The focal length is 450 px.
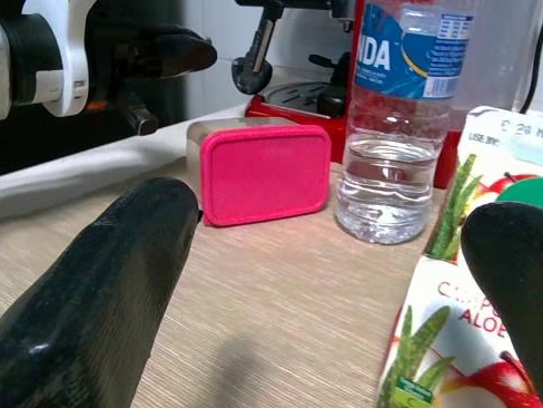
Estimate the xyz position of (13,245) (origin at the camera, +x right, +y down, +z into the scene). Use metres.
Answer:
(-0.151, 0.024, 0.273)

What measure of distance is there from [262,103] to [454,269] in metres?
0.351

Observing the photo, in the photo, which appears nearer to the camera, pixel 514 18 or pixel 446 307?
pixel 446 307

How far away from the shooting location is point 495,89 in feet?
1.236

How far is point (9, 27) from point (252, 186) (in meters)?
0.159

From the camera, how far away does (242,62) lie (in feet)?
1.596

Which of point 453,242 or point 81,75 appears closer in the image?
point 453,242

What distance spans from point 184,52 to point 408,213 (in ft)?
0.611

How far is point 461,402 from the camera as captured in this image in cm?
14.8

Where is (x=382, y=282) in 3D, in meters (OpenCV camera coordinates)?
(0.062, 0.044, 0.251)

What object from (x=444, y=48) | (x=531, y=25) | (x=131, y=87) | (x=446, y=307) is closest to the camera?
(x=446, y=307)

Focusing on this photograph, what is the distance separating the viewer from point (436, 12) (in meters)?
0.227

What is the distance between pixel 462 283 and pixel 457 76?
0.483 ft

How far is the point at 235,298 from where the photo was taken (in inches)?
9.25

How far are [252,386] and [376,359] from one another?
5.5 centimetres

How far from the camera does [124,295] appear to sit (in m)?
0.071

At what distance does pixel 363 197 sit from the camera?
28.2 cm

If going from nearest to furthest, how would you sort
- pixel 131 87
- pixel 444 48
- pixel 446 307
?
pixel 446 307
pixel 444 48
pixel 131 87

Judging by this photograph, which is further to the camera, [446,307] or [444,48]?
[444,48]

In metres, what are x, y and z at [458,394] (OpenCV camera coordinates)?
(0.062, 0.062, 0.149)

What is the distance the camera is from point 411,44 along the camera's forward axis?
23.2cm

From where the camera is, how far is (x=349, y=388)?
0.183 metres

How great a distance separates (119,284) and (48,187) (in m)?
0.318
